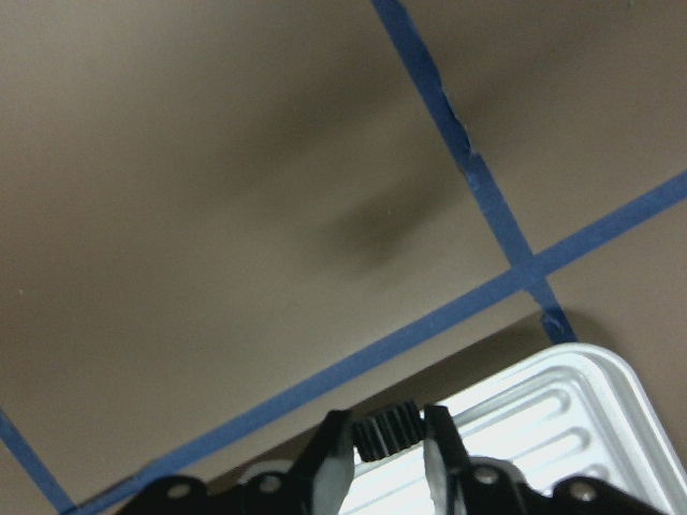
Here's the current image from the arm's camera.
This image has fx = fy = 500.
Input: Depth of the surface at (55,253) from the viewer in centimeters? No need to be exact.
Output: 21 centimeters
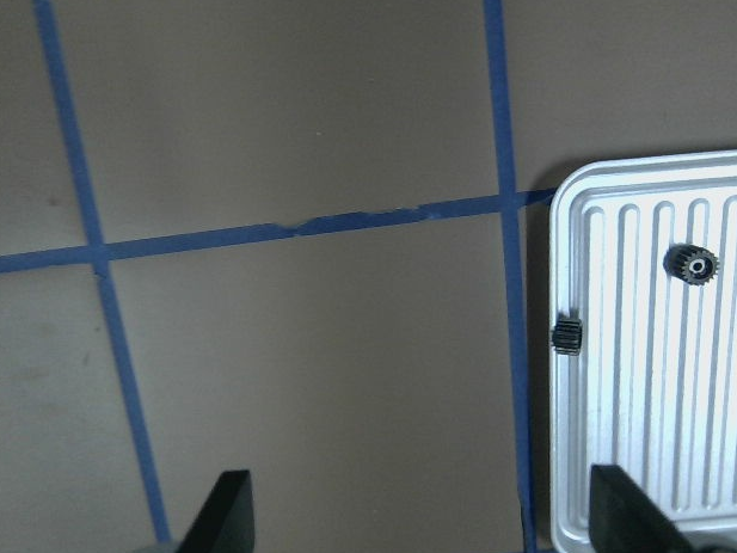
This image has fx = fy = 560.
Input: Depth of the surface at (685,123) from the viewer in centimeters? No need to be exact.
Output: 31 centimeters
